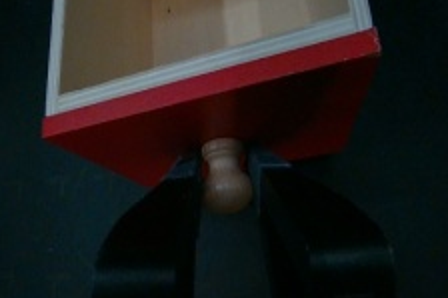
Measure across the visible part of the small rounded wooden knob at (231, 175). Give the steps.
True size ≈ 1.7 cm
Opposite edges: (205, 177), (247, 174)
Apparent size = √((247 − 205)² + (177 − 174)²) = 42 px
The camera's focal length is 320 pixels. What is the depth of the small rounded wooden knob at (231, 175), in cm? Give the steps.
Distance from the camera = focal length × true size ÷ apparent size = 320 × 1.7 ÷ 42 = 13.0 cm
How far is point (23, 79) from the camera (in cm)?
25.8
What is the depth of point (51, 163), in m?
0.234
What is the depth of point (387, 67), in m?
0.176
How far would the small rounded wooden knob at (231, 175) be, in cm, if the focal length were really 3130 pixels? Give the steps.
Distance from the camera = focal length × true size ÷ apparent size = 3130 × 1.7 ÷ 42 = 126.7 cm
